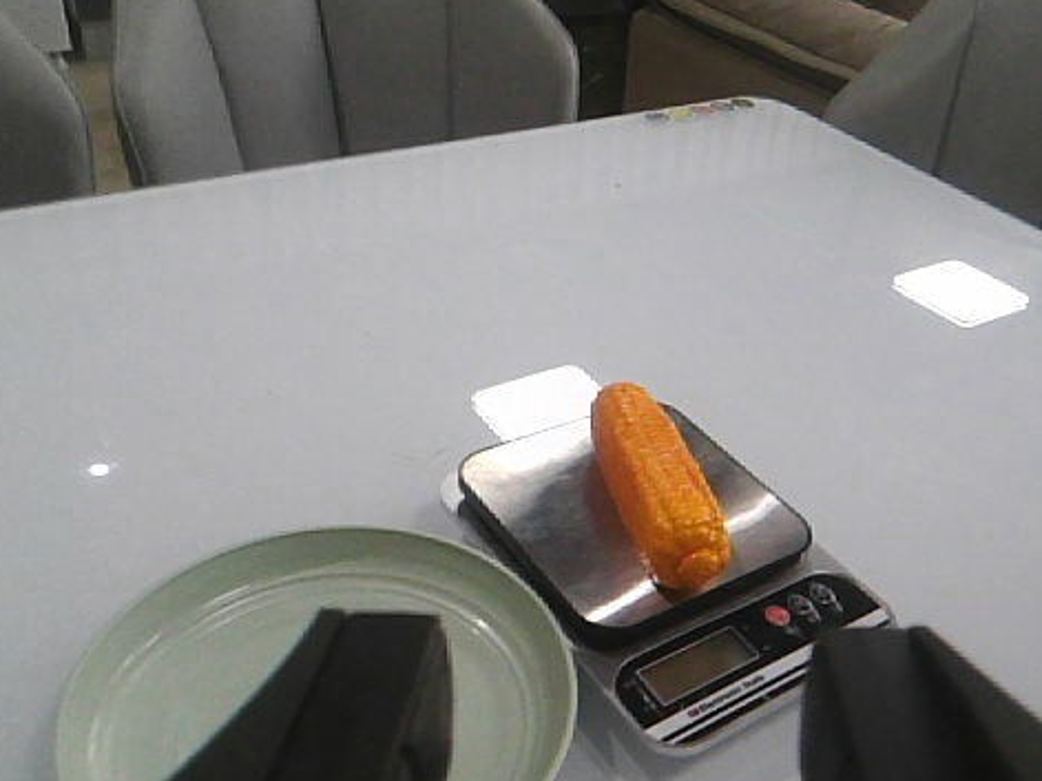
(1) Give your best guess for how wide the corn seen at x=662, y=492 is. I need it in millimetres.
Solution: 40 mm wide.
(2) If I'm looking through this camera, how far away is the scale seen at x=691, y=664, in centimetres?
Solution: The depth is 47.2 cm.
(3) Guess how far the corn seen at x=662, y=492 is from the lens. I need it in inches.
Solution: It's roughly 19.0 in from the lens.
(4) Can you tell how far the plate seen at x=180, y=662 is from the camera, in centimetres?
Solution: About 45.8 cm from the camera.
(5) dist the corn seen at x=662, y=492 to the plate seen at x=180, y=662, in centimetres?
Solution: 21.6 cm
